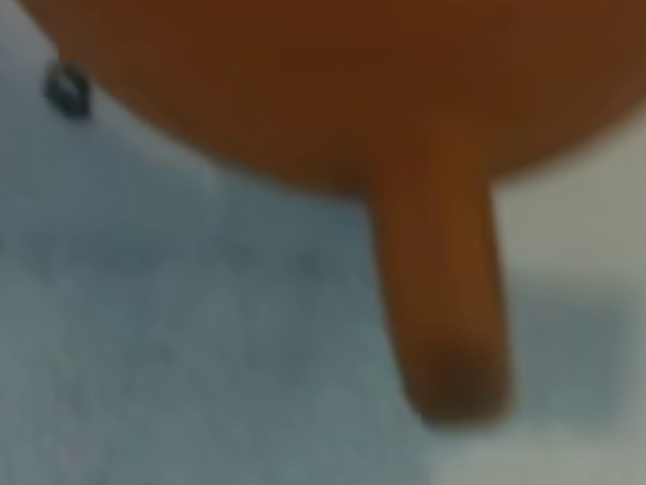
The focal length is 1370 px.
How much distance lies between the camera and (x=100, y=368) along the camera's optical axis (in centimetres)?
20.7

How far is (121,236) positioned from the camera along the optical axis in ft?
0.66

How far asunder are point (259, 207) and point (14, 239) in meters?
0.04

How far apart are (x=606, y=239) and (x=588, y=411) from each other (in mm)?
26

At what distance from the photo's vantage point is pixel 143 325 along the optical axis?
203mm

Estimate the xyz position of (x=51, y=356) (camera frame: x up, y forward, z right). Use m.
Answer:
(-0.017, 0.207, -0.040)

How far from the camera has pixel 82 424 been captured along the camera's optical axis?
0.21m

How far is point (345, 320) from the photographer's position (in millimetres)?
198

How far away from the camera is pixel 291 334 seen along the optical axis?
0.655 feet

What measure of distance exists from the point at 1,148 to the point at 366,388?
61 mm

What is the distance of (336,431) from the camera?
0.20 m

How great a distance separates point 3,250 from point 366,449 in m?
0.06

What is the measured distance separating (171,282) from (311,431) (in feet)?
0.10

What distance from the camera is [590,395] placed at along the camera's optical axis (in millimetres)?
194

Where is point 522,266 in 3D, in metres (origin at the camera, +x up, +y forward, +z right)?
(-0.003, 0.190, 0.028)

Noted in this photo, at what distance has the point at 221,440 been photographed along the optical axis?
0.21 meters

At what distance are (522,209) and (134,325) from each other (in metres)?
0.06

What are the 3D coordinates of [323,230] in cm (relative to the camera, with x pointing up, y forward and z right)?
(0.2, 19.4, 0.0)
